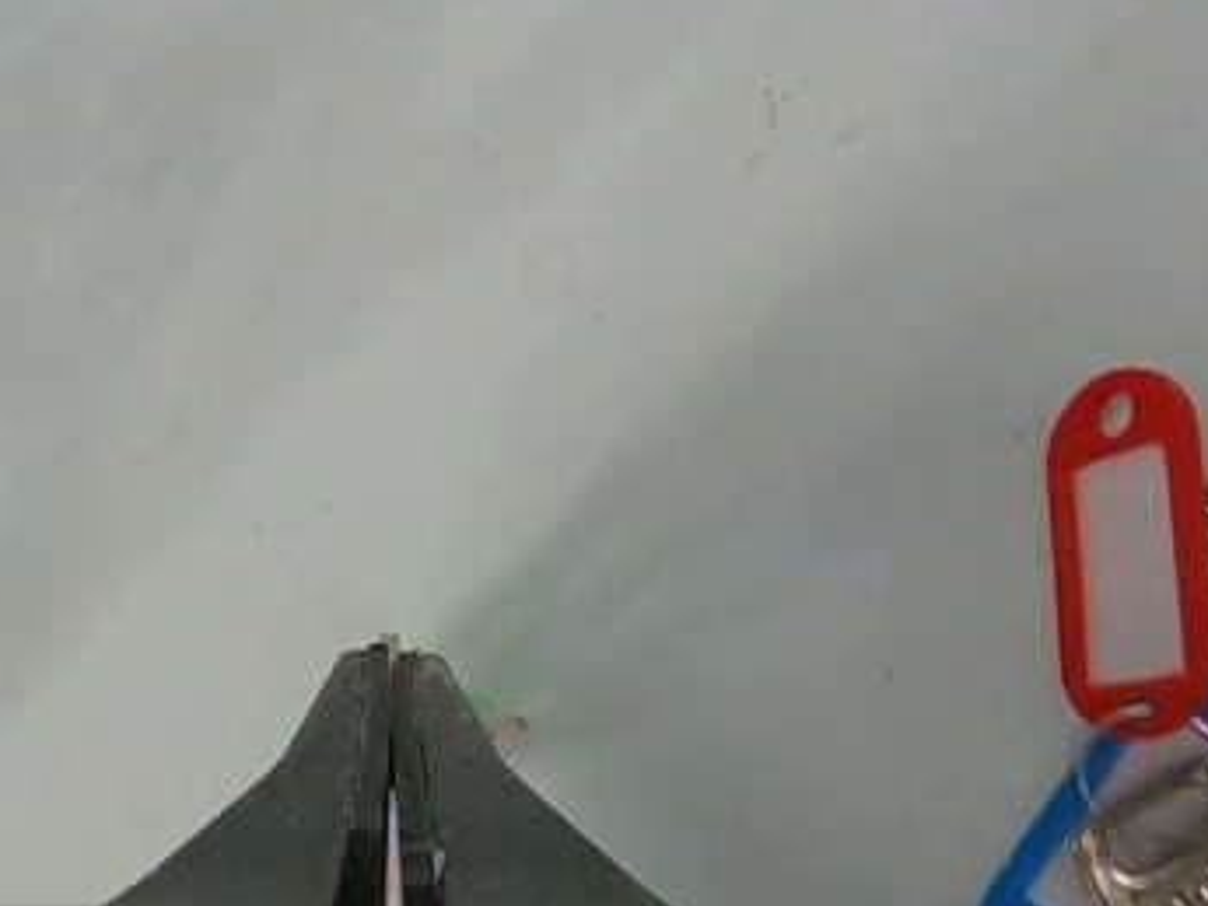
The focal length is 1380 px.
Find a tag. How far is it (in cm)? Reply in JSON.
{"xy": [1038, 897], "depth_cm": 17.4}
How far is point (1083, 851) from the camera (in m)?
0.172
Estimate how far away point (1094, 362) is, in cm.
19.1
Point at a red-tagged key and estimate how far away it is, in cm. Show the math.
Pixel: (1132, 529)
Opposite edges: (1121, 373), (1147, 735)
Size in pixels = sqrt((1147 - 1121)^2 + (735 - 373)^2) = 363 px
Real size ≈ 4.8 cm
Depth = focal length * real size / size in pixels = 1380 * 4.8 / 363 = 18.2 cm
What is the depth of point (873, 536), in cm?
19.6
